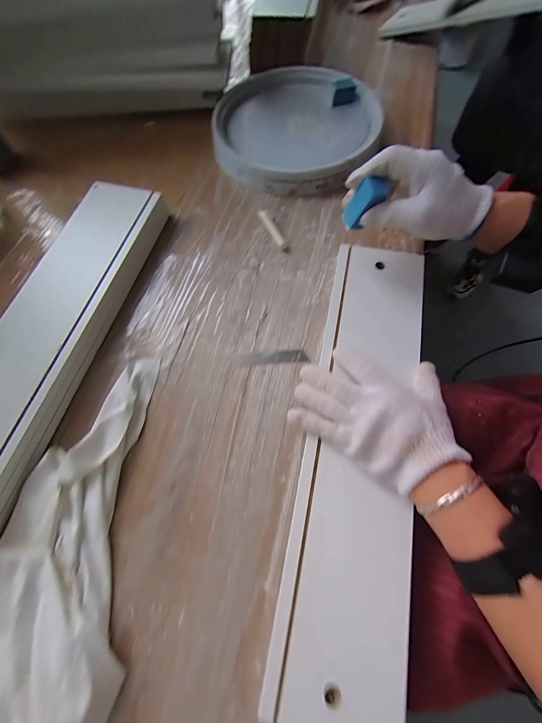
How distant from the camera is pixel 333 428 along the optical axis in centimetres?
30.1

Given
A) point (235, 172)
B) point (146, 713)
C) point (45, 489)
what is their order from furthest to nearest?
point (235, 172), point (45, 489), point (146, 713)

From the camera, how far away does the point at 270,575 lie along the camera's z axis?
0.28 meters

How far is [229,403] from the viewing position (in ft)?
1.14

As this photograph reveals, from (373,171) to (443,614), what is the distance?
45.0 centimetres

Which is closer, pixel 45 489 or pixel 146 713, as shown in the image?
pixel 146 713

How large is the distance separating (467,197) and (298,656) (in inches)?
18.79

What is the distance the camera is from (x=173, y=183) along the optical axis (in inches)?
27.19

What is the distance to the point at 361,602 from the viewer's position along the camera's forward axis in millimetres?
289

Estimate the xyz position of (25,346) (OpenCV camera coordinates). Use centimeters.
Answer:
(-38.8, -2.3, 44.2)

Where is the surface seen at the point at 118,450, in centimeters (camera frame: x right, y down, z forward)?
(-17.7, 10.4, 32.5)

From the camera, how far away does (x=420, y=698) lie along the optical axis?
27.1 centimetres

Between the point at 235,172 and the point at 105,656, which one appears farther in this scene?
the point at 235,172

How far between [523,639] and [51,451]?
0.46 meters

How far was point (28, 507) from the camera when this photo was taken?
30.4 cm

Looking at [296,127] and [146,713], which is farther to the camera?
[296,127]

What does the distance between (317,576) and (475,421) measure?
27.6cm

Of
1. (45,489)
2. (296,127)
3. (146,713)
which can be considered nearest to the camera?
(146,713)

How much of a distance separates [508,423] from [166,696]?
476mm

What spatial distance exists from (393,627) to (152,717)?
23.2 centimetres

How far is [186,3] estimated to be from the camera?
44.4cm

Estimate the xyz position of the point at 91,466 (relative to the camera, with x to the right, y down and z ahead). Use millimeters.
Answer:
(-199, 117, 310)

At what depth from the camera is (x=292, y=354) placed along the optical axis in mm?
367
